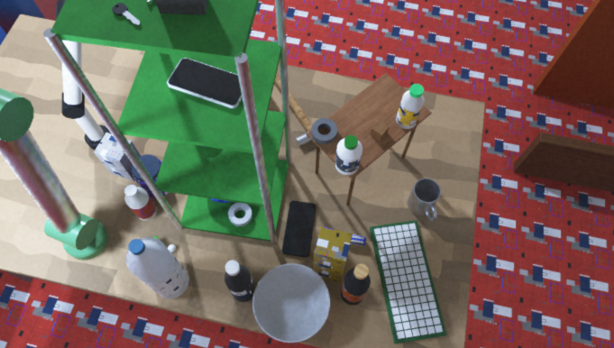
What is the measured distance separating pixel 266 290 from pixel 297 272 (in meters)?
0.090

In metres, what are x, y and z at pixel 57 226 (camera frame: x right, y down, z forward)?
(-0.586, 0.124, 1.185)

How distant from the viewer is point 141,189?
1288mm

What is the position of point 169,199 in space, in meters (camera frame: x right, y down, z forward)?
(-0.383, 0.071, 1.401)

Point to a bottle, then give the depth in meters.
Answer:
(410, 107), 1.144 meters

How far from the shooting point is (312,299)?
127.7 centimetres

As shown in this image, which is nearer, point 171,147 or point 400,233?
point 171,147

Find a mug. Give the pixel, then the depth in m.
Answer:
(426, 194), 1.405 m

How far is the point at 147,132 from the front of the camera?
0.890 metres

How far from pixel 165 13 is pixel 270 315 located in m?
0.823

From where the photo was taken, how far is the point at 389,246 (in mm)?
1329

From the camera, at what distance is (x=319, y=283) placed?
1.256 m

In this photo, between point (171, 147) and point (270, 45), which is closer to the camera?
point (270, 45)

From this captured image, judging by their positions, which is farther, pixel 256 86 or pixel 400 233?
pixel 400 233

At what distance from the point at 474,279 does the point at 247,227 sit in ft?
4.102

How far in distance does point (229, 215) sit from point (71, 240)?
0.386 m

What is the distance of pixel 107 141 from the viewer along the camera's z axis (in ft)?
4.365

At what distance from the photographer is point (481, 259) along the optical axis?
222.0cm

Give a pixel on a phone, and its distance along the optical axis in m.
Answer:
(206, 82), 0.925 m

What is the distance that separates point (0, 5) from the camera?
2268 millimetres
